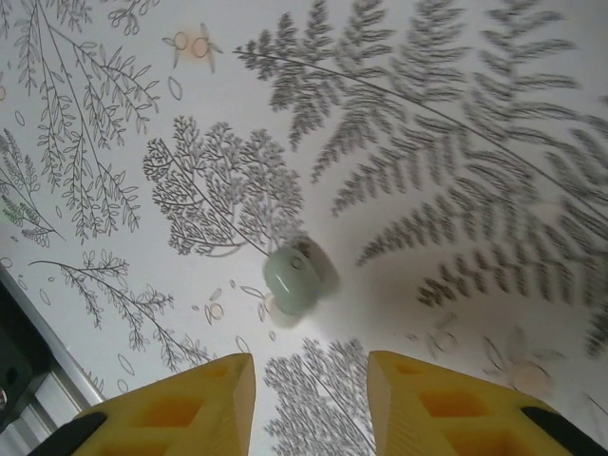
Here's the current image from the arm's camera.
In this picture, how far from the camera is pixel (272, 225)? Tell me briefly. Close to 13.0 centimeters.
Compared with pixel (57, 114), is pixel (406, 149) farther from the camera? No
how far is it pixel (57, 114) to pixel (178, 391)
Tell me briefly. roughly 14.8 centimeters
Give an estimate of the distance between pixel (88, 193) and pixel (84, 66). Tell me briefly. Just about 5.3 centimeters.
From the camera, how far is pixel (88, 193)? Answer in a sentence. That's 16.0 centimeters.
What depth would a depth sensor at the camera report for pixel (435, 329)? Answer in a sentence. The depth is 11.4 centimeters.
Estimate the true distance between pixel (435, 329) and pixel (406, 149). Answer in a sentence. They're about 5.6 centimeters apart.
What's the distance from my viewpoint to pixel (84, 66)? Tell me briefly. About 15.2 centimeters from the camera.
